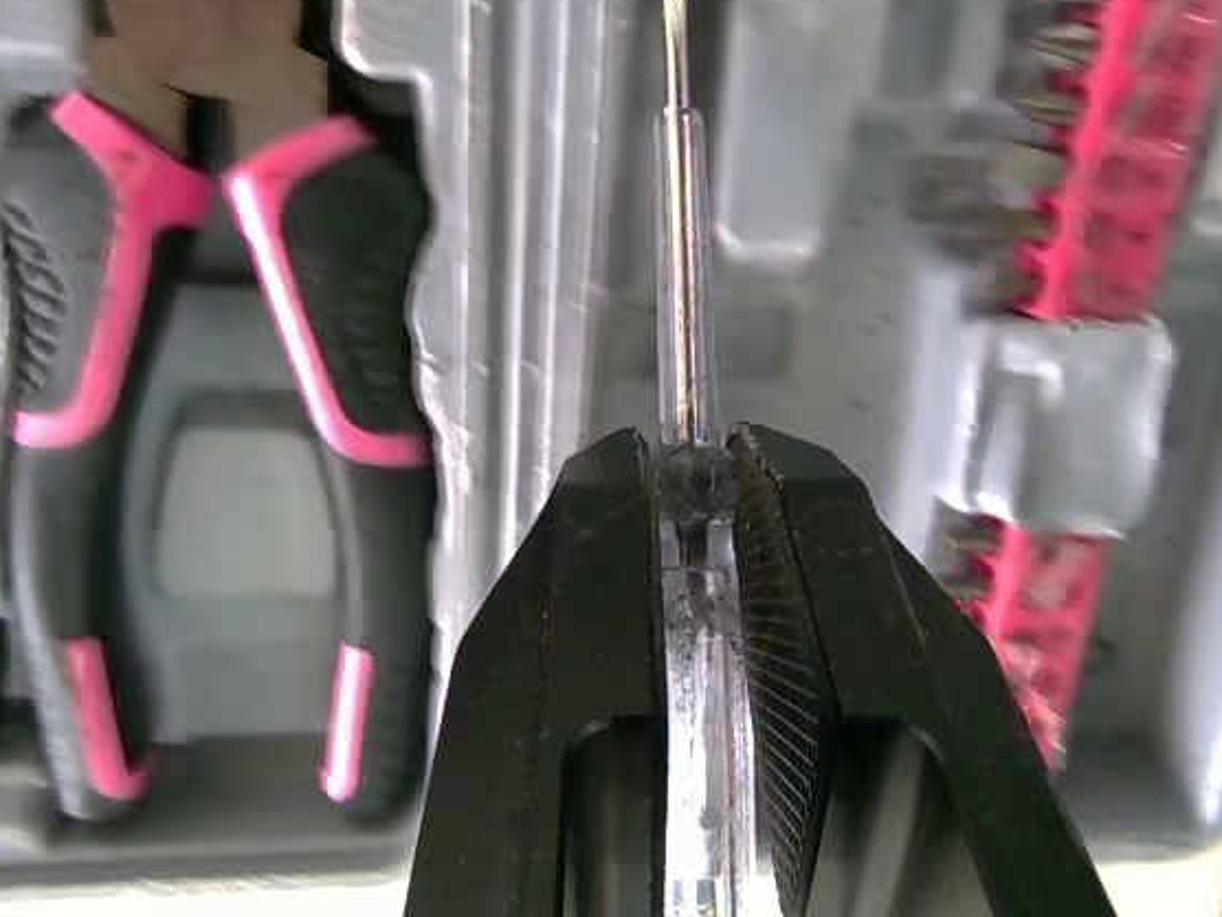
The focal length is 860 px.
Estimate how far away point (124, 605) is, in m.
0.120
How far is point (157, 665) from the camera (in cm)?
12.4
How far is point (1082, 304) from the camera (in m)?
0.117
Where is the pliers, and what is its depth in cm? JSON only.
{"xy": [104, 201], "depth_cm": 9.8}
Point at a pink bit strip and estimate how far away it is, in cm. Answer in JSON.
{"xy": [157, 190], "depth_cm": 10.0}
